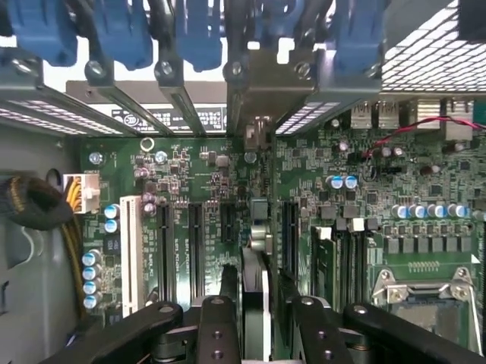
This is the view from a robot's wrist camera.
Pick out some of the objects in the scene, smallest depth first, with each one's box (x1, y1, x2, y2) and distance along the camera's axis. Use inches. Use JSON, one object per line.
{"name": "blue plastic latch", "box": [8, 0, 77, 67], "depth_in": 2.9}
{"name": "blue plastic latch", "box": [93, 0, 153, 71], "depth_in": 2.9}
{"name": "blue plastic latch", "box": [331, 0, 385, 76], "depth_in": 3.0}
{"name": "blue plastic latch", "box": [175, 0, 222, 72], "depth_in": 3.0}
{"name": "blue plastic latch", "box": [255, 0, 305, 49], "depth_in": 3.1}
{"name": "black cable bundle", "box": [0, 176, 74, 231], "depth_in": 5.2}
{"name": "red wire", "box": [364, 117, 481, 158], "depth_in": 6.4}
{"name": "white power connector", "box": [63, 174, 100, 214], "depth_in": 7.0}
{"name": "white expansion slot", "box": [120, 196, 144, 317], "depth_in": 7.2}
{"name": "blue silver capacitor", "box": [84, 292, 103, 309], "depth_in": 7.3}
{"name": "blue silver capacitor", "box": [81, 249, 101, 267], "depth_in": 7.3}
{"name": "blue silver capacitor", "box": [104, 204, 120, 219], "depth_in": 7.4}
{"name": "blue silver capacitor", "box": [104, 219, 118, 234], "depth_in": 7.4}
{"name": "black expansion slot", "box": [156, 204, 176, 302], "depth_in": 7.6}
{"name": "black expansion slot", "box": [282, 202, 299, 279], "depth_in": 7.6}
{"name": "blue silver capacitor", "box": [326, 176, 344, 190], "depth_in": 7.7}
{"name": "blue silver capacitor", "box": [344, 176, 358, 190], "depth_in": 7.7}
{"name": "black expansion slot", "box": [219, 202, 237, 243], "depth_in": 7.7}
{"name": "black expansion slot", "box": [188, 202, 205, 302], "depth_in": 7.7}
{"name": "green motherboard", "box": [81, 129, 486, 350], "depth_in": 8.1}

